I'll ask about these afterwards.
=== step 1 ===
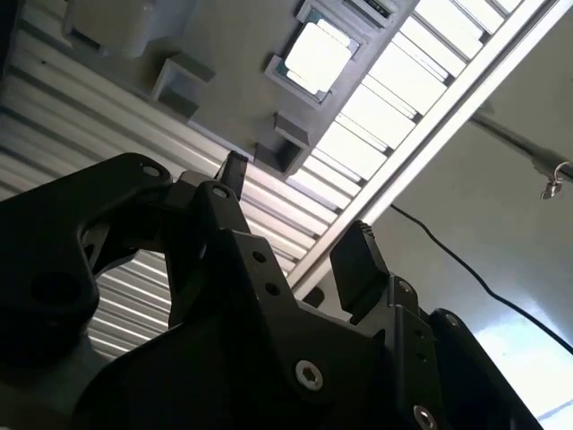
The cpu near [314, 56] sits 10.9 inches from the camera.
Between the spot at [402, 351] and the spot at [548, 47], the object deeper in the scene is the spot at [548, 47].
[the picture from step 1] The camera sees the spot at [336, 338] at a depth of 3.2 inches.
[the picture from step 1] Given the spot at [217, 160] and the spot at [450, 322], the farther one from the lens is the spot at [217, 160].
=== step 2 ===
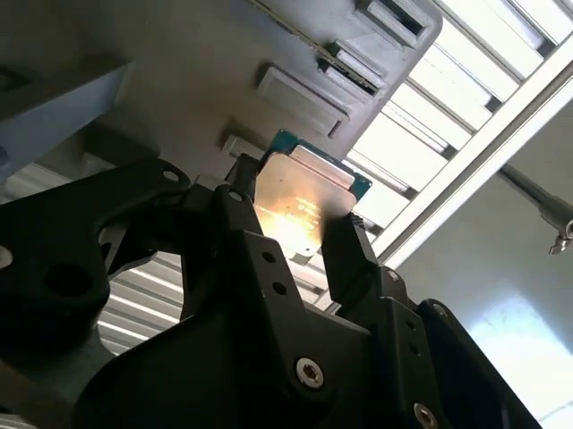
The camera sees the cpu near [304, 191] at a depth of 5.6 inches.
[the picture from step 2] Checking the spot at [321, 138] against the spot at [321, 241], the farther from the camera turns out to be the spot at [321, 138].
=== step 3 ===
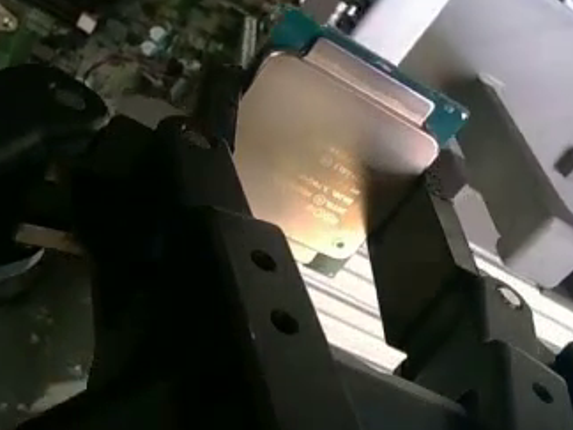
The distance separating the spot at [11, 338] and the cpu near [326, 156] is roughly 10.8 inches.
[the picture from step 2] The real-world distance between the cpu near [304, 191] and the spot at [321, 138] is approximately 4.0 inches.
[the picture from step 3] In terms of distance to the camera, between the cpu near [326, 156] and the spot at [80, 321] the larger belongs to the spot at [80, 321].
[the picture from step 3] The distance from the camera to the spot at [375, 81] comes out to 5.4 inches.
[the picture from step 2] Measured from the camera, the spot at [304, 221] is 5.8 inches away.
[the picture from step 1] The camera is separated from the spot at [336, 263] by 5.9 inches.
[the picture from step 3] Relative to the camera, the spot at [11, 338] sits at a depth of 14.2 inches.
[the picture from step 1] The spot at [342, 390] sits 2.7 inches from the camera.
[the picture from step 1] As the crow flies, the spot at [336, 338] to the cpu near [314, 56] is 9.8 inches.
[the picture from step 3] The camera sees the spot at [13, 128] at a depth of 3.7 inches.
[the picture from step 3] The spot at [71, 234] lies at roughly 4.1 inches from the camera.
